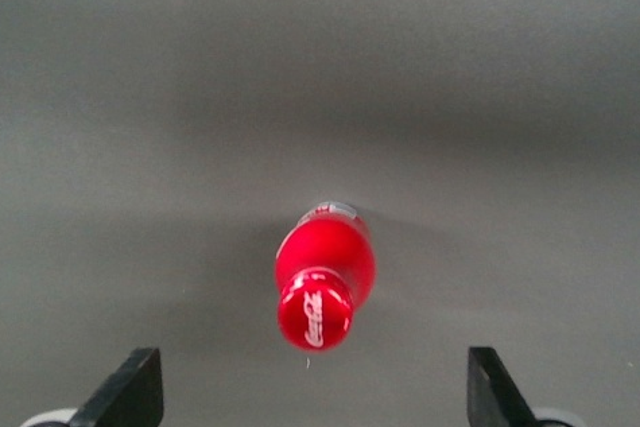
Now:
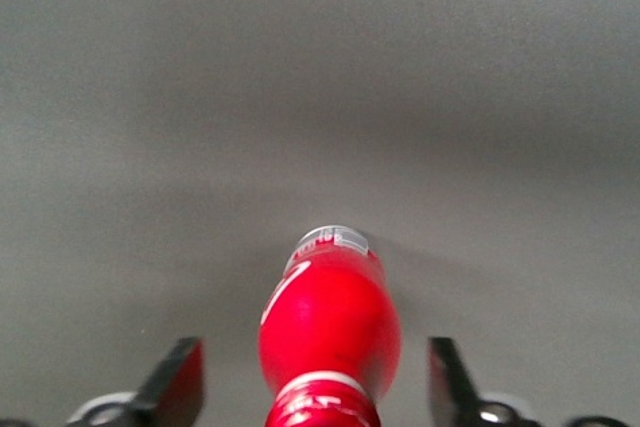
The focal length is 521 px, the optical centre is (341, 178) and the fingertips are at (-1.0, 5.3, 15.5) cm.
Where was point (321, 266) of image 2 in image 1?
[317, 220]
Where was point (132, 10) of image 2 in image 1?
[168, 39]
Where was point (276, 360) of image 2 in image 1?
[287, 267]
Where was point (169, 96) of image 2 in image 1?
[197, 104]
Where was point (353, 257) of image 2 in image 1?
[342, 218]
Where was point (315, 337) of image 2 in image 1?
[312, 252]
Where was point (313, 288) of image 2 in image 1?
[311, 231]
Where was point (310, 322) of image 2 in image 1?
[309, 246]
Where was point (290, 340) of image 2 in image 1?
[296, 256]
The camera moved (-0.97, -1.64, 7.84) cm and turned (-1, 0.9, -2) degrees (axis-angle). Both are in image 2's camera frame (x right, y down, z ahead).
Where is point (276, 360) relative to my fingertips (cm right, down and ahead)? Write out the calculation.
Same point in image 1: (287, 267)
Lens distortion: small
With the camera's turn undone = (287, 267) rotated by (1, -0.9, 2) degrees = (276, 256)
Parallax in y = 256 - 360 = -104 px
Pixels from centre = 256 - 178 = 78 px
Depth = (focal length * move down - pixels from centre * move ahead) / parallax = (521 * (-1.64) - 78 * 7.84) / (-104) = (-854.44 - 611.52) / (-104) = -1465.96 / (-104) = 14.1 cm
Right of the camera = (x - centre x) * depth / focal length = (276 - 341) * 14.1 / 521 = -1.8 cm
Down from the camera = (y - centre y) * depth / focal length = (360 - 178) * 14.1 / 521 = 4.9 cm
From the fingertips = (right, down, depth) - fingertips = (-1.8, 4.9, 14.1) - (-1.0, 5.3, 15.5) = (-0.8, -0.4, -1.4) cm
Between the fingers? yes
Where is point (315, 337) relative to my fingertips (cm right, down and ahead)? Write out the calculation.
Same point in image 1: (312, 252)
Lens distortion: small
With the camera's turn undone = (312, 252) rotated by (1, -0.9, 2) degrees = (301, 242)
Parallax in y = 242 - 337 = -95 px
Pixels from centre = 242 - 178 = 64 px
Depth = (focal length * move down - pixels from centre * move ahead) / parallax = (521 * (-1.64) - 64 * 7.84) / (-95) = (-854.44 - 501.76) / (-95) = -1356.2 / (-95) = 14.3 cm
Right of the camera = (x - centre x) * depth / focal length = (315 - 341) * 14.3 / 521 = -0.7 cm
Down from the camera = (y - centre y) * depth / focal length = (337 - 178) * 14.3 / 521 = 4.4 cm
From the fingertips = (right, down, depth) - fingertips = (-0.7, 4.4, 14.3) - (-1.0, 5.3, 15.5) = (0.3, -0.9, -1.2) cm
Between the fingers? maybe
